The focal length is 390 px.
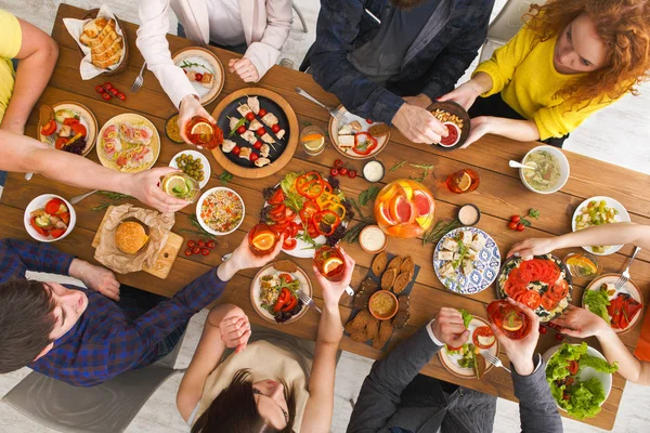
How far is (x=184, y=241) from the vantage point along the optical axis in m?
1.86

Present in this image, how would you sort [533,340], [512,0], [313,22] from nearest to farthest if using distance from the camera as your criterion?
[533,340], [512,0], [313,22]

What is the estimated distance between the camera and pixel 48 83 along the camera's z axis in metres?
1.91

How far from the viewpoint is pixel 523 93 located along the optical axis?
6.77 ft

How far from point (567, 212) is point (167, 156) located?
1944 mm

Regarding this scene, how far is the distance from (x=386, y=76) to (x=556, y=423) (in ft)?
6.20

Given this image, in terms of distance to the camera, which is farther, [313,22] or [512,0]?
[313,22]

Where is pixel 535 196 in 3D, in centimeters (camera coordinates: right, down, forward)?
(102, -10, 189)

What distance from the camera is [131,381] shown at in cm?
200

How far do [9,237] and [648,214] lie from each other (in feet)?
10.0

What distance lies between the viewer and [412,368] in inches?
70.0

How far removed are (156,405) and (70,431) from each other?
137 centimetres

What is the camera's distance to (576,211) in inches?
73.6

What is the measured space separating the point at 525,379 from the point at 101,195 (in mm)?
2083

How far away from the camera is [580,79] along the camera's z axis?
180 centimetres

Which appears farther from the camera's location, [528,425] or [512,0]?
[512,0]

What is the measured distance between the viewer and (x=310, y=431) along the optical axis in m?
1.80

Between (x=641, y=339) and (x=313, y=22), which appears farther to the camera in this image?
(x=313, y=22)

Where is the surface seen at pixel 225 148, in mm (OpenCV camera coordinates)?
(-466, -318, 1845)

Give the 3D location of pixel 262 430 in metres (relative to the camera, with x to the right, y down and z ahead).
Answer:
(-0.24, 0.83, 1.52)

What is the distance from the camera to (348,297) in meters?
1.86

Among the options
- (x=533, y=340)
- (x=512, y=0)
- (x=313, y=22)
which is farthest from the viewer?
(x=313, y=22)

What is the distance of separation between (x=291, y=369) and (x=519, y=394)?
1.04m
